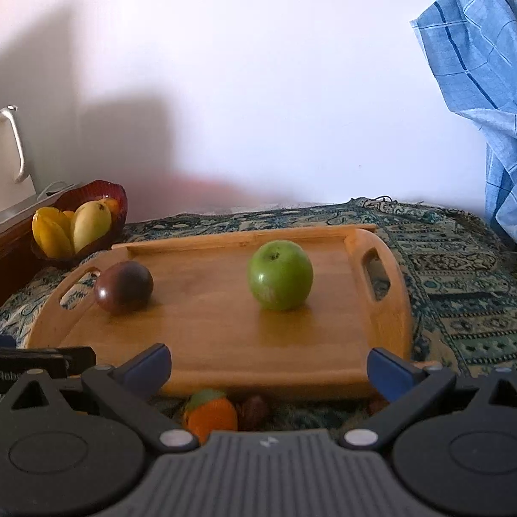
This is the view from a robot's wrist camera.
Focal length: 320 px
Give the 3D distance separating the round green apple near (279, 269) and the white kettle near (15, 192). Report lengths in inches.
24.7 inches
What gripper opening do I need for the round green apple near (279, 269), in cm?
5.5 centimetres
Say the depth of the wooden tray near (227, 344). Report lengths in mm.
257 millimetres
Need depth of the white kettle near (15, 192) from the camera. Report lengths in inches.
19.7 inches
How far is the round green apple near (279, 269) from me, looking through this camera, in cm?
26.0 centimetres
